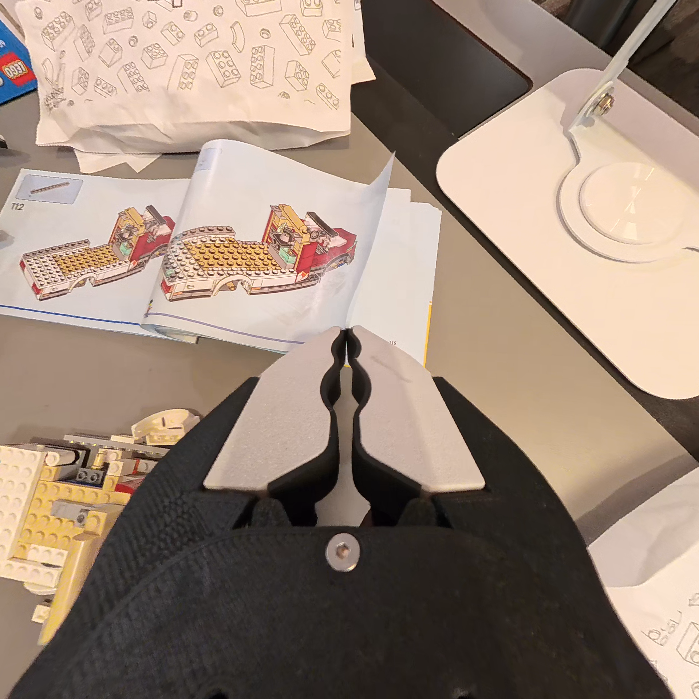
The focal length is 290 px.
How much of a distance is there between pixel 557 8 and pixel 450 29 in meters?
1.951

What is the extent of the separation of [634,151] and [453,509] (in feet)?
0.949

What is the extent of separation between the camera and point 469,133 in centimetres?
23.2

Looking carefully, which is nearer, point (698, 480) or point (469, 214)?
point (698, 480)

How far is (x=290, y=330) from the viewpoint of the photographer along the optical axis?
7.08 inches

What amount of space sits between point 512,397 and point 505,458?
0.425ft

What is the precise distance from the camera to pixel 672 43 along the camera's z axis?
1273 millimetres

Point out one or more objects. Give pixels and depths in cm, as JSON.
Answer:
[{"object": "lifted page", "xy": [373, 212], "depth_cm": 19.7}]

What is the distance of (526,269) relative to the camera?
0.646ft

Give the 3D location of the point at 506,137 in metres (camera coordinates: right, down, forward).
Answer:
(0.119, -0.161, 0.223)

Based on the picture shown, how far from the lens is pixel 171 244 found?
178mm

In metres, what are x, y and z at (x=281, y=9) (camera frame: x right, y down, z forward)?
(-0.048, -0.240, 0.207)

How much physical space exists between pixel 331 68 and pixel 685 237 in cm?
26.6

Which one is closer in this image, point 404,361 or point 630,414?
point 404,361

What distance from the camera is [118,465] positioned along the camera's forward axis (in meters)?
0.171

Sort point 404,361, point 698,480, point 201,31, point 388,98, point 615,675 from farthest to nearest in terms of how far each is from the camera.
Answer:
point 388,98, point 201,31, point 698,480, point 404,361, point 615,675

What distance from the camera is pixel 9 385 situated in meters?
0.207

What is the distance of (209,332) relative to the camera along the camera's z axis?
169mm
